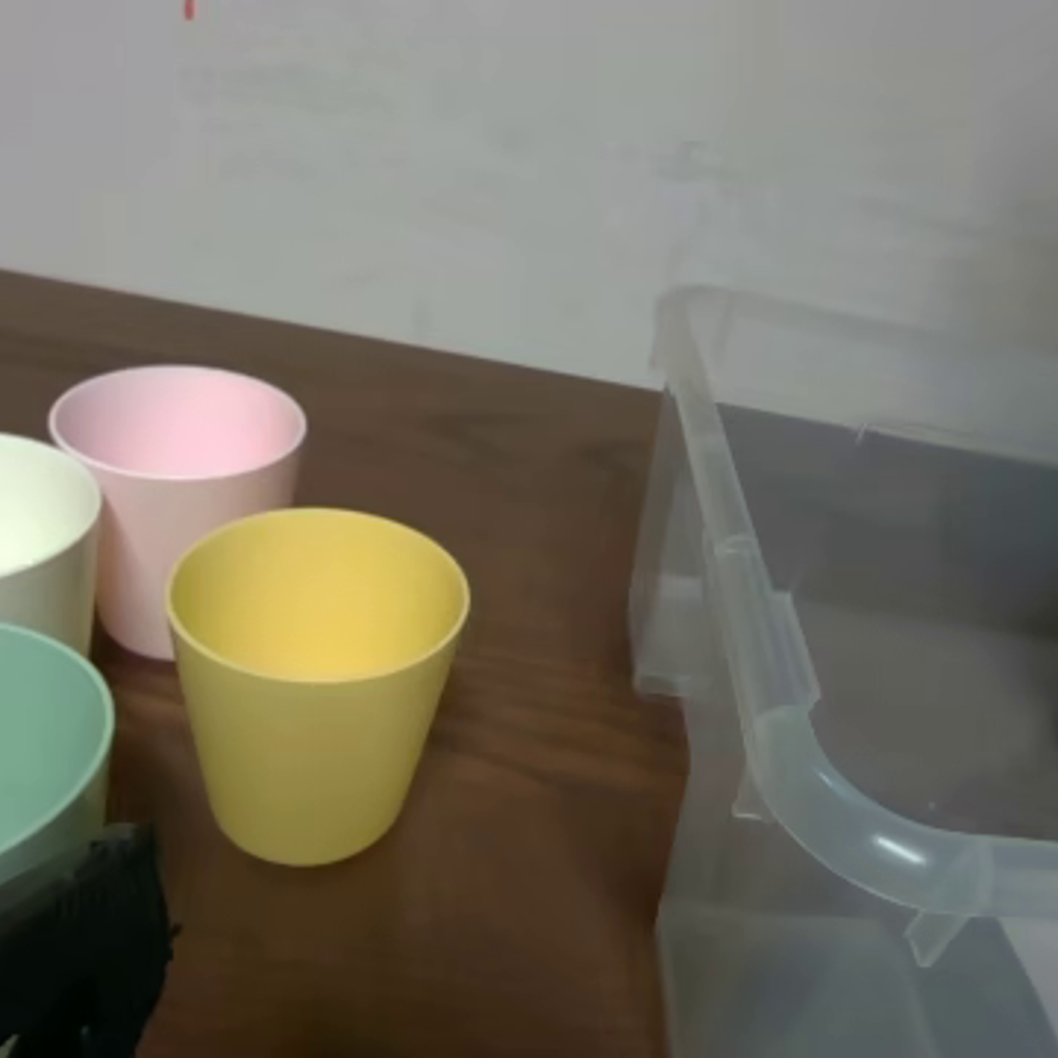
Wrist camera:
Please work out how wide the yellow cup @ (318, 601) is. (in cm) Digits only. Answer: 6.8
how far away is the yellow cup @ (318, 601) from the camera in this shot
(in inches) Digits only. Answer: 11.5
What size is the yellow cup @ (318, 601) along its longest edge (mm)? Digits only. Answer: 99
